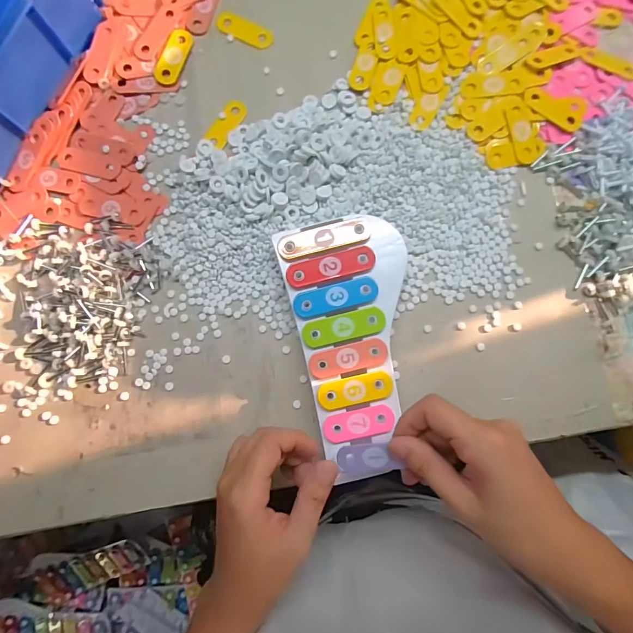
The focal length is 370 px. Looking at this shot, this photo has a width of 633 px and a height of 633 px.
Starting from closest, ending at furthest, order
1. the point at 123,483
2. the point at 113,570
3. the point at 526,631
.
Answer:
the point at 526,631 → the point at 123,483 → the point at 113,570

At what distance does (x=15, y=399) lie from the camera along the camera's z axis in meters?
0.355

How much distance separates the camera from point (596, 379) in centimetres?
35.1

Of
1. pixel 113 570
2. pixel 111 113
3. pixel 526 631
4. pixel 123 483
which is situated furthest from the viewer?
pixel 113 570

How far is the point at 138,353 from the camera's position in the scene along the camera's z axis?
35.8 centimetres

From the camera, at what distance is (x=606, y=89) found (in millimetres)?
383

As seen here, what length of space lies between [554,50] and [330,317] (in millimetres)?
367

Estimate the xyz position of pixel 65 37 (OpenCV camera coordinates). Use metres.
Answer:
(-0.248, -0.276, 0.366)

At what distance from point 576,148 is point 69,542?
1075mm

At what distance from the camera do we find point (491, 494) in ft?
0.738

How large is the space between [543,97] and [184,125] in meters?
0.370

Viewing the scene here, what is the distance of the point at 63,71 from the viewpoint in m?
0.383

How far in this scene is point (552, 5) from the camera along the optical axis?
0.390 metres

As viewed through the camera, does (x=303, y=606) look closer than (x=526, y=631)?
No

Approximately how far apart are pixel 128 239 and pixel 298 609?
354 millimetres

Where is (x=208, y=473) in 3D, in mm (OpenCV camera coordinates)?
(-99, 145, 341)

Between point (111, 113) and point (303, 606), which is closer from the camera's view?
point (303, 606)

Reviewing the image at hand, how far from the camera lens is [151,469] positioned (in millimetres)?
342

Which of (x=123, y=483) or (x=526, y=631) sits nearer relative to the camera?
(x=526, y=631)

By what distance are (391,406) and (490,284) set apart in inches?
6.22

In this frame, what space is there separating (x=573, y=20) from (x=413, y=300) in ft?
1.146

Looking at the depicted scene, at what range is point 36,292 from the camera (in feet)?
1.202

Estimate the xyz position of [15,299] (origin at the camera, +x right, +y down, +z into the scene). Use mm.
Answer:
(-299, -17, 367)
